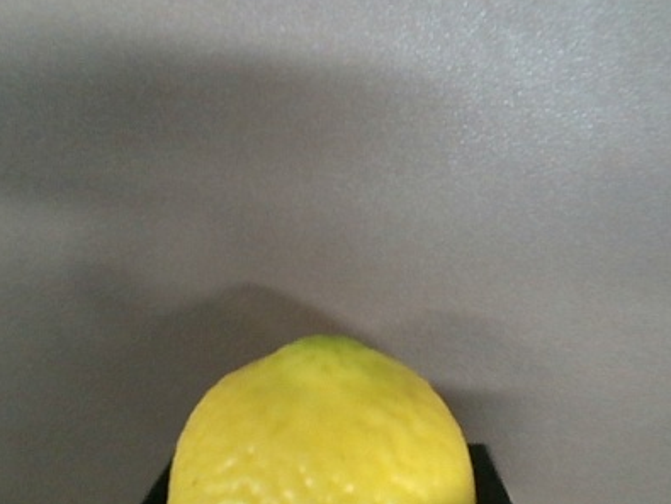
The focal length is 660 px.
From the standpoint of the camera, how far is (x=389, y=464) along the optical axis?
113 millimetres

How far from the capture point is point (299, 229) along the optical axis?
0.153 meters

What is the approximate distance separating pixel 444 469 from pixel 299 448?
26mm

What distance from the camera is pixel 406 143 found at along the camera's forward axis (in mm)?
148

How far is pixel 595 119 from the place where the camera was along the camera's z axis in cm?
14.6

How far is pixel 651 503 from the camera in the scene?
0.171 metres

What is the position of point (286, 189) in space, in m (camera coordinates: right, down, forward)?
(-0.011, -0.014, 0.151)

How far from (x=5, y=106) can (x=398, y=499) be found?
0.116 metres

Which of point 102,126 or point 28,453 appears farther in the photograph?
point 28,453

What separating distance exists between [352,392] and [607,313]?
74mm

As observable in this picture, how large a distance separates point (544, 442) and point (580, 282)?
0.142ft

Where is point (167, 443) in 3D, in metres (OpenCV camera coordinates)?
(-0.042, 0.048, 0.167)

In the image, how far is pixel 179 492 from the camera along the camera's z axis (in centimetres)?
11.8

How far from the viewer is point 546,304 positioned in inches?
6.19

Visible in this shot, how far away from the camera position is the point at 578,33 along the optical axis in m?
0.141

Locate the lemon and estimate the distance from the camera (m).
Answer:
(323, 492), 0.110 m
